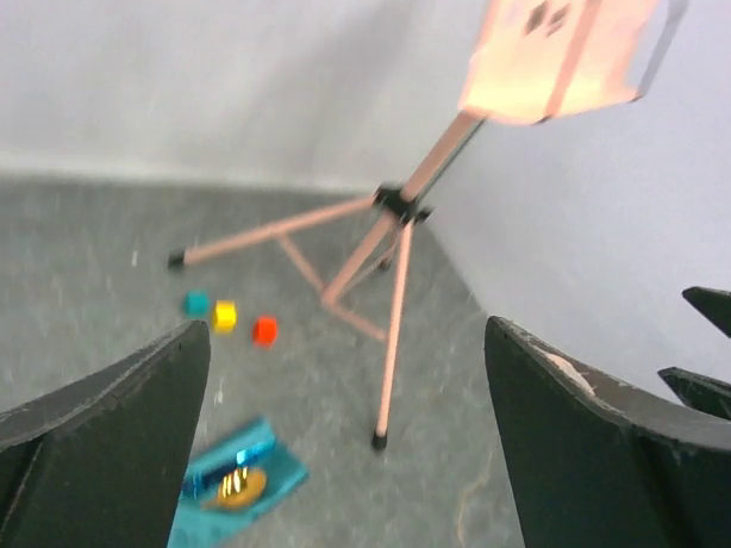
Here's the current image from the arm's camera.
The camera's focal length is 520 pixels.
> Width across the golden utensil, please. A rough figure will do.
42 millimetres
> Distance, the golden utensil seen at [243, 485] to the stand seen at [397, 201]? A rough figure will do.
363 millimetres
